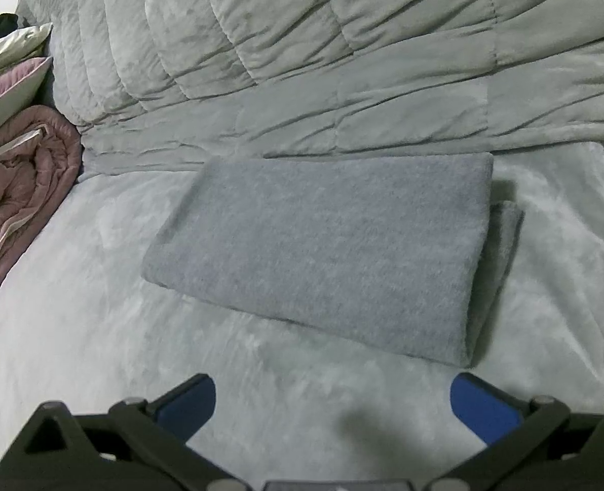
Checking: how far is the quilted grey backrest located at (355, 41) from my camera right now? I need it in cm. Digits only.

29.0

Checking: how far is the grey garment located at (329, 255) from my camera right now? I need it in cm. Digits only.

23.2

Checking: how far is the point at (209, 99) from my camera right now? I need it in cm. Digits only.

43.3

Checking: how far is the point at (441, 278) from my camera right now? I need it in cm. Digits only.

18.0

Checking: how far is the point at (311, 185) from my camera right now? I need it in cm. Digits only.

28.0

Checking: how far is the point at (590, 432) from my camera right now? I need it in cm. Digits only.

5.9

